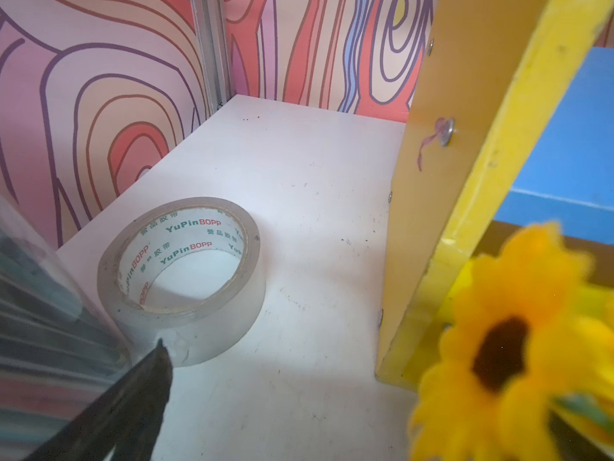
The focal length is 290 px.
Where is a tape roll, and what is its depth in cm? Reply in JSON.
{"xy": [190, 226], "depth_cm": 22.5}
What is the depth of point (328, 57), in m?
0.438
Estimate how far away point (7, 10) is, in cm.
21.7
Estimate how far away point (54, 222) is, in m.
0.276
